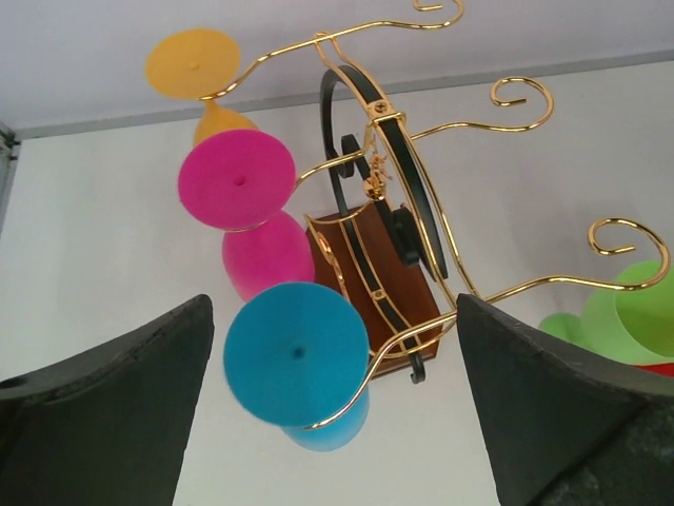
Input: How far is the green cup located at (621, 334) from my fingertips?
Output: roughly 11.7 inches
